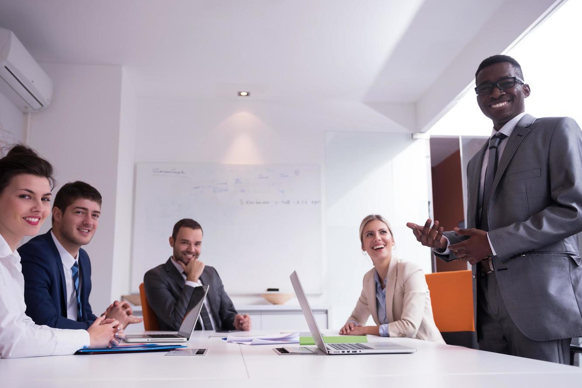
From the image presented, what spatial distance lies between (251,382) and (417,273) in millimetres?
1907

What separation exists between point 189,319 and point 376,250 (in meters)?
1.27

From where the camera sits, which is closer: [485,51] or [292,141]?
[485,51]

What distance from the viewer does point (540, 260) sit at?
1593 mm

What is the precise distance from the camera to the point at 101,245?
4.24 metres

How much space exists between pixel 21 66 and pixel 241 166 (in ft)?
7.29

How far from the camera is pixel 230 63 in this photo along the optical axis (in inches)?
178

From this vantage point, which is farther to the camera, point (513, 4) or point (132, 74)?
point (132, 74)

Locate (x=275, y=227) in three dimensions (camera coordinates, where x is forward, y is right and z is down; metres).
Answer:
(5.06, -0.17, 0.35)

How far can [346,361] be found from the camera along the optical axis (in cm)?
111

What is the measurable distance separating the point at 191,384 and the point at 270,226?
4272mm

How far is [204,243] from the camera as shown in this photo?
495 centimetres

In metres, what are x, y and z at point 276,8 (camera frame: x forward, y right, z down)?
(3.63, -0.11, -1.40)

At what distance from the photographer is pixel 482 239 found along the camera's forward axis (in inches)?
63.8

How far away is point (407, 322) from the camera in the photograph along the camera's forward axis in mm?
2345

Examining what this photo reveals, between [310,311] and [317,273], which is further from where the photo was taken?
[317,273]

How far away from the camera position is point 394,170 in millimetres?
5367

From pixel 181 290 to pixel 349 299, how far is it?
2385mm

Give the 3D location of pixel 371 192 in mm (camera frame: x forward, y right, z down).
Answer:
(5318, 885, -14)

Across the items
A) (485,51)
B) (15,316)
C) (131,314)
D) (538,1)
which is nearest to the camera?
(15,316)

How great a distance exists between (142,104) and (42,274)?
11.4 feet

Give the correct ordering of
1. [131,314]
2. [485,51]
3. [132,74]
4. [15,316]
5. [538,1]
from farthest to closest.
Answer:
[132,74] > [485,51] > [538,1] > [131,314] > [15,316]

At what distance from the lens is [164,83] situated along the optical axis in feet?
16.1
